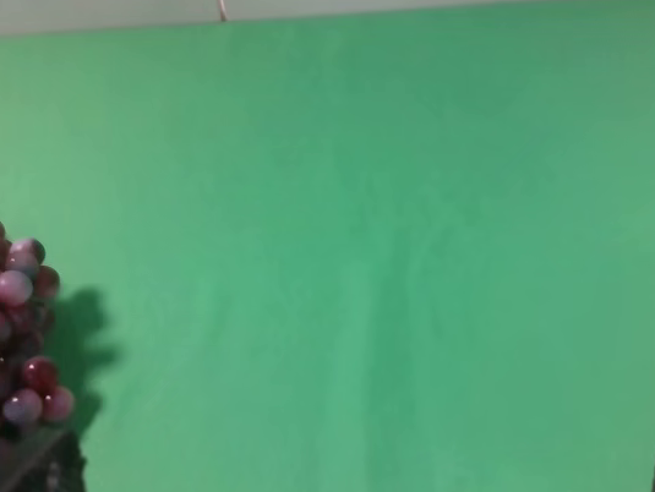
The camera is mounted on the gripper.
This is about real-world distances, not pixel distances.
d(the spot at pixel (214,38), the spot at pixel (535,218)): 317mm
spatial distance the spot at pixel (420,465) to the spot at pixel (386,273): 125mm
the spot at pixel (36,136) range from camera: 552mm
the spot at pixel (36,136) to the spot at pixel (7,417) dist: 258mm
